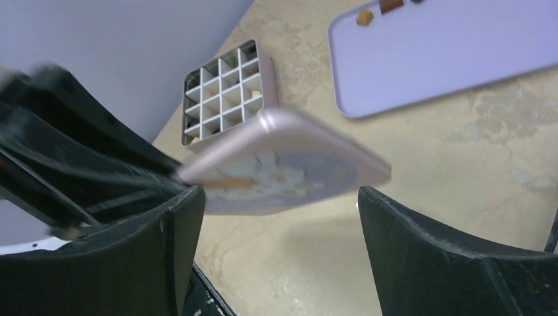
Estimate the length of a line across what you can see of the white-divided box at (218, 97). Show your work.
Real size: about 20.0 cm
Edges: (183, 118), (272, 66)
Size in the image = sqrt((272 - 183)^2 + (118 - 66)^2) = 103 px
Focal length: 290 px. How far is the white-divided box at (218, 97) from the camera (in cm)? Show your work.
Distance from the camera = focal length * real size / size in the image = 290 * 20.0 / 103 = 56.3 cm
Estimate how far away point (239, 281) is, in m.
0.431
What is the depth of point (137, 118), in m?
0.663
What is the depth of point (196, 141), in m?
0.534
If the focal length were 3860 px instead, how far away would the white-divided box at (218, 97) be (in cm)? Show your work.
Distance from the camera = focal length * real size / size in the image = 3860 * 20.0 / 103 = 749.5 cm
